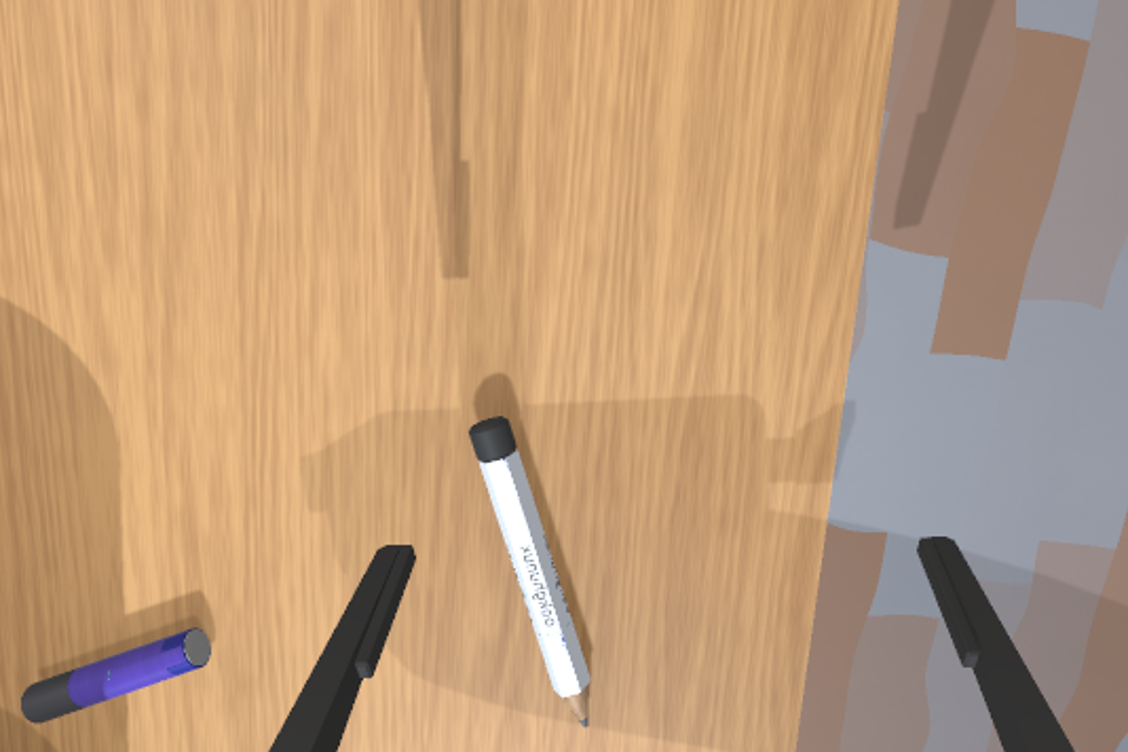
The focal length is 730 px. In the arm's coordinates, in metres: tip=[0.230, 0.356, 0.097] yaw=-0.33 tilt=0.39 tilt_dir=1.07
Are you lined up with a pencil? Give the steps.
Pencil: pixel (531, 560)
Going straight down, the gripper lands at: (653, 470)
Offset right in the picture ≈ -0.032 m
Offset up in the picture ≈ -0.020 m
Picture right, in the arm's axes = (cos(yaw), sin(yaw)) = (cos(-0.33), sin(-0.33)) = (0.946, -0.324)
Picture up, in the arm's axes = (-sin(yaw), cos(yaw)) = (0.324, 0.946)
Move = offset right × picture right + offset up × picture up = -0.032 × (0.946, -0.324) + (-0.020) × (0.324, 0.946) = (-0.037, -0.009) m
New position = tip + move = (0.230, 0.356) + (-0.037, -0.009) = (0.193, 0.347) m
Distance to move = √((-0.037)² + (-0.009)²) = 0.038 m
Lined up (within 0.02 m)? 0.038 ≥ 0.02, so no
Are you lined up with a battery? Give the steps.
Battery: pixel (117, 674)
Going straight down, the gripper lands at: (653, 470)
Offset right in the picture ≈ -0.138 m
Offset up in the picture ≈ -0.046 m
Picture right, in the arm's axes = (cos(yaw), sin(yaw)) = (cos(-0.33), sin(-0.33)) = (0.946, -0.324)
Picture up, in the arm's axes = (-sin(yaw), cos(yaw)) = (0.324, 0.946)
Move = offset right × picture right + offset up × picture up = -0.138 × (0.946, -0.324) + (-0.046) × (0.324, 0.946) = (-0.145, 0.001) m
New position = tip + move = (0.230, 0.356) + (-0.145, 0.001) = (0.085, 0.357) m
Distance to move = √((-0.145)² + 0.001²) = 0.145 m
Lined up (within 0.02 m)? 0.145 ≥ 0.02, so no
